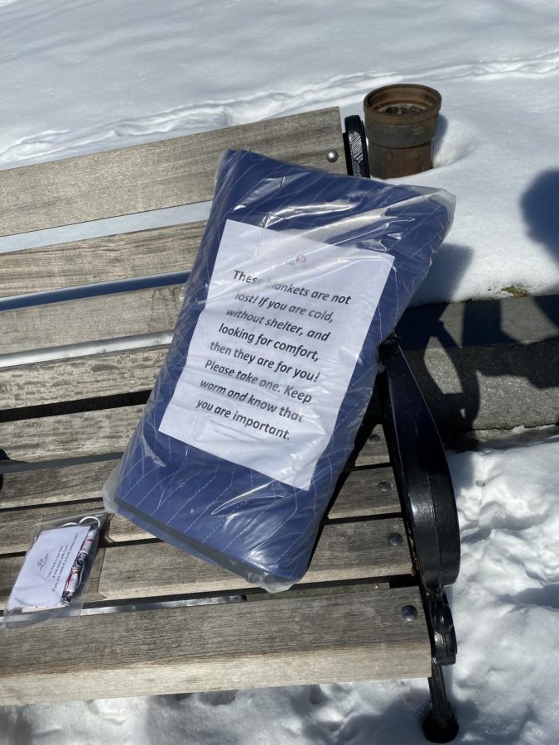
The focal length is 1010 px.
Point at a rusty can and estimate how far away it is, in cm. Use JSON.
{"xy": [401, 129], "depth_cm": 207.9}
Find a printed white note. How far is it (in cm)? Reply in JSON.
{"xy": [274, 349], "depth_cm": 119.0}
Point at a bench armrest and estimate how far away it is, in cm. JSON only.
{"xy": [420, 468], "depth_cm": 110.2}
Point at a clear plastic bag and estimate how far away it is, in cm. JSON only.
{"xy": [272, 362], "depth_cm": 118.6}
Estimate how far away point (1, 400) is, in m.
1.56
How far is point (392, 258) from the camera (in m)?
1.19
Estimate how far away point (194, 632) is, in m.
1.16
